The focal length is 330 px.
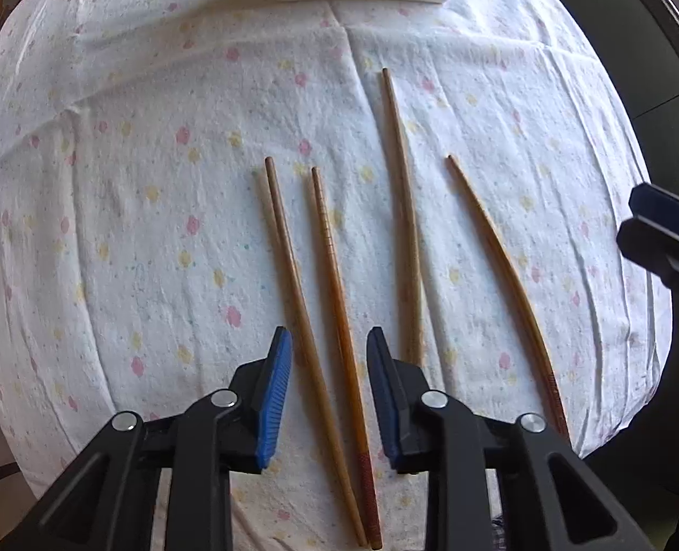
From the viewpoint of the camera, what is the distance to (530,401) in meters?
0.174

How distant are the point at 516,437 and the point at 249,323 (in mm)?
125

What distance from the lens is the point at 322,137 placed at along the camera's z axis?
160 millimetres

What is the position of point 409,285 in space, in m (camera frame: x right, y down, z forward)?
(0.035, 0.005, 0.164)

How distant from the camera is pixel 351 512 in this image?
0.506ft

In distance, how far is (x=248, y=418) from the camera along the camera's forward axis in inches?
3.01

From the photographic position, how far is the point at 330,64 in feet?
0.522

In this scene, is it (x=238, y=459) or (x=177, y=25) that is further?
(x=177, y=25)

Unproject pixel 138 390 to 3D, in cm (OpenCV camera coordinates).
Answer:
(-10.5, 6.3, 14.4)

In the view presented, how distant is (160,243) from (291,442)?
122 millimetres

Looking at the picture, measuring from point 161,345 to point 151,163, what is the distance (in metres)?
0.096

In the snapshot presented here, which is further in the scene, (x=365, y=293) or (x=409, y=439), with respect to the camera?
(x=365, y=293)

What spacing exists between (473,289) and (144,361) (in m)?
0.178

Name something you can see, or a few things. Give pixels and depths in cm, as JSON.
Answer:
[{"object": "floral tablecloth", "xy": [117, 163], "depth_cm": 14.4}]

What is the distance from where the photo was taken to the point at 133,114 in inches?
5.73

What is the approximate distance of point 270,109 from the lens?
0.157m

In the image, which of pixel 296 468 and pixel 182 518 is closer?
pixel 182 518

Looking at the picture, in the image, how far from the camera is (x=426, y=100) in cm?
16.9
